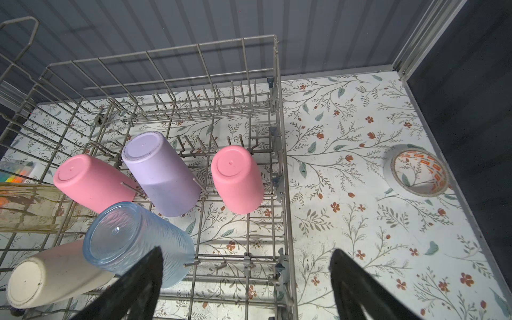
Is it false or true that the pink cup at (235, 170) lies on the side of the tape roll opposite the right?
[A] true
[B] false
[A]
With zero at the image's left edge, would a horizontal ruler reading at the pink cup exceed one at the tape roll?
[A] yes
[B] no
[B]
